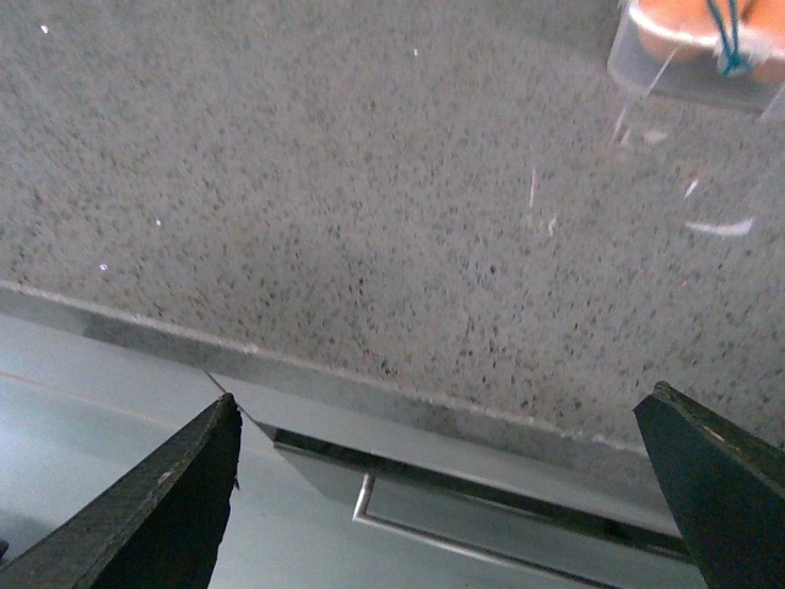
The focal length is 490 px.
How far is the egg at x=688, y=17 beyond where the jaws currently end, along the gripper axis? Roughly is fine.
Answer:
Around 0.16 metres
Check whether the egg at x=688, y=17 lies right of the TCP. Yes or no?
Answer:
Yes
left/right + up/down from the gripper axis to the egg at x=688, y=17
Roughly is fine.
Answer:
0.12 metres to the right, 0.07 metres up
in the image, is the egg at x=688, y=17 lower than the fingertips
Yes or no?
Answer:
No
